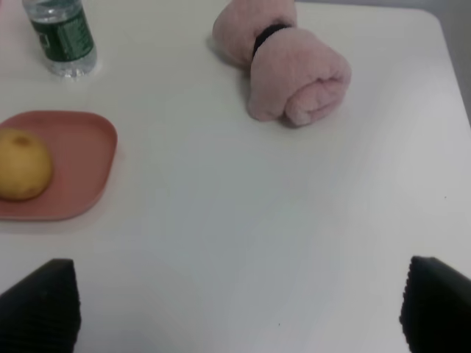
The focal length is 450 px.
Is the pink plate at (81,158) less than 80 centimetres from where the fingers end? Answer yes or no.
yes
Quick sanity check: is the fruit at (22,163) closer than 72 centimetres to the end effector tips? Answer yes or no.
yes
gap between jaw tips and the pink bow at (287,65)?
My estimate: 37.7 centimetres.
